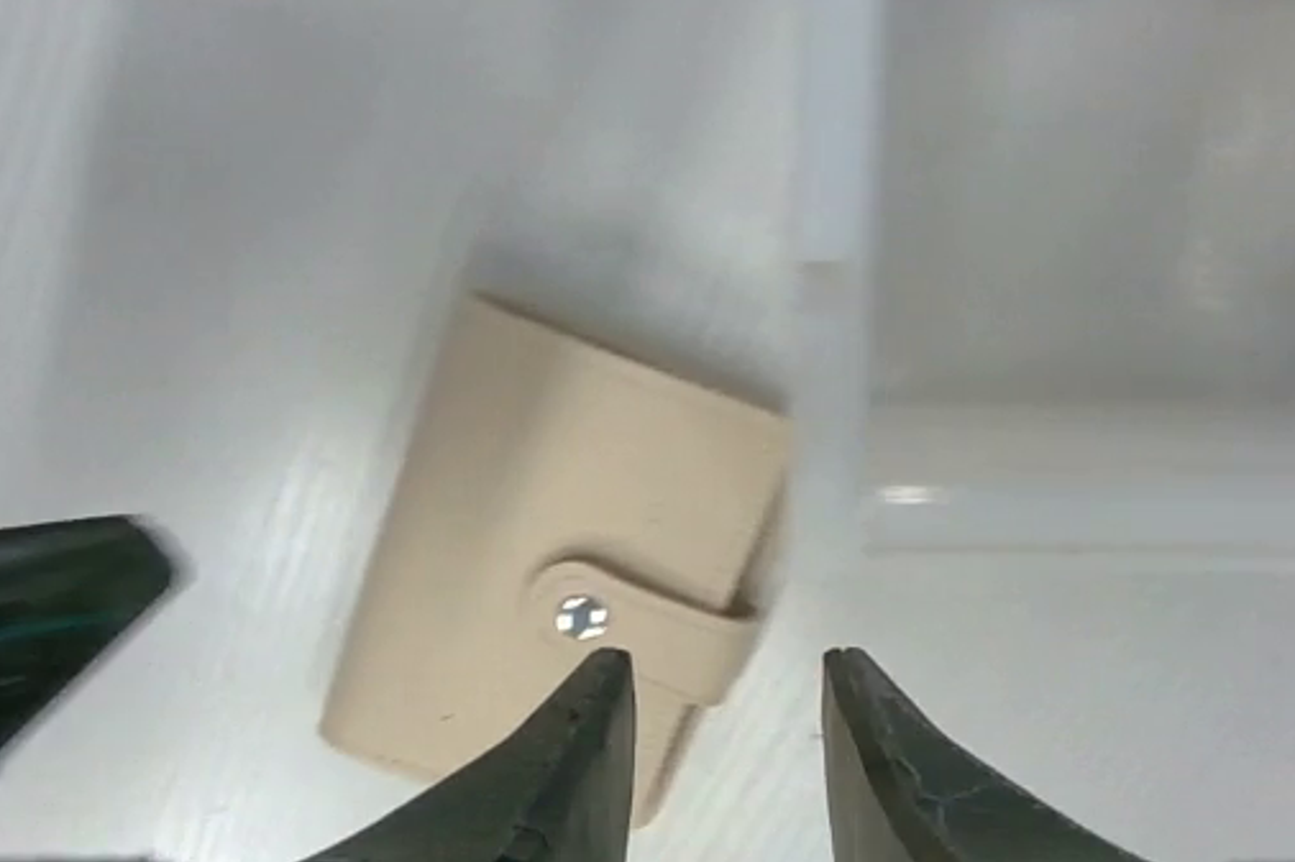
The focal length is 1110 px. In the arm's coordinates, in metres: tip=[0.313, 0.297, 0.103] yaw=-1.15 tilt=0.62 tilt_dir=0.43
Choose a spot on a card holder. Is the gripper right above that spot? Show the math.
Card holder: at (587, 489)
Going straight down, the gripper lands at: (733, 509)
Gap right in the picture ≈ -0.031 m
Gap up in the picture ≈ 0.005 m
Picture right, in the arm's axes = (cos(yaw), sin(yaw)) = (cos(-1.15), sin(-1.15)) = (0.408, -0.913)
Picture up, in the arm's axes = (-sin(yaw), cos(yaw)) = (0.913, 0.408)
Move = gap right · picture right + gap up · picture up = -0.031 · (0.408, -0.913) + 0.005 · (0.913, 0.408) = (-0.008, 0.030) m
Target = tip + move = (0.313, 0.297) + (-0.008, 0.030) = (0.305, 0.327) m
Length of the move = √((-0.008)² + 0.030²) = 0.031 m
Lined up (within 0.02 m)? 0.031 ≥ 0.02, so no
